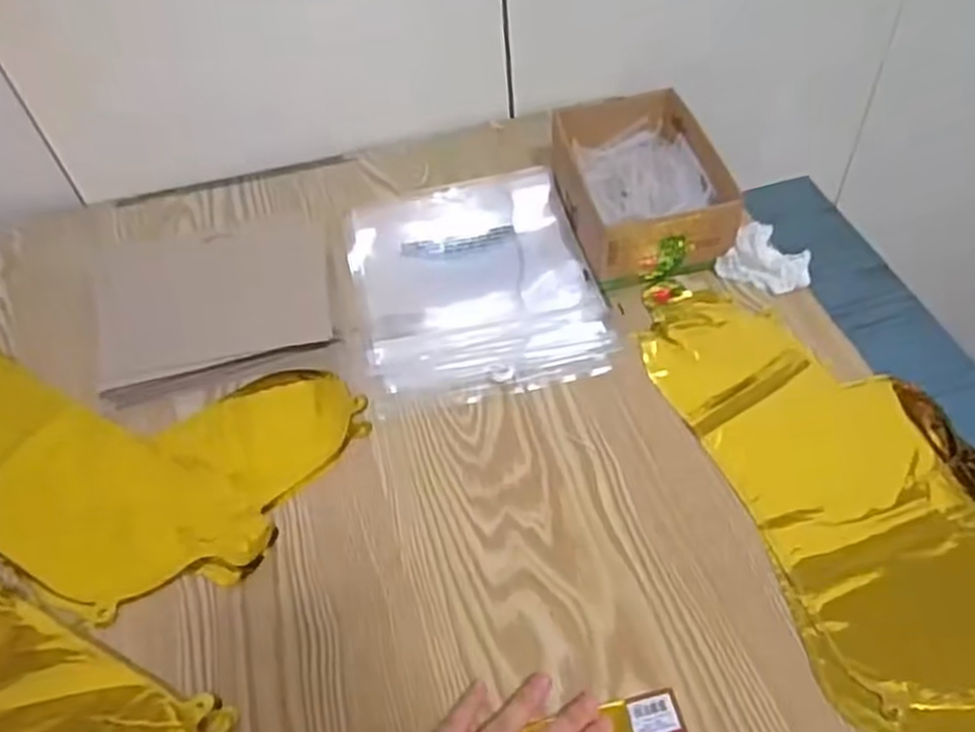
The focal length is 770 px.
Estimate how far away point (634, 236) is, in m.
0.671
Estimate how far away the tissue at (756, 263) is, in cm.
66.4
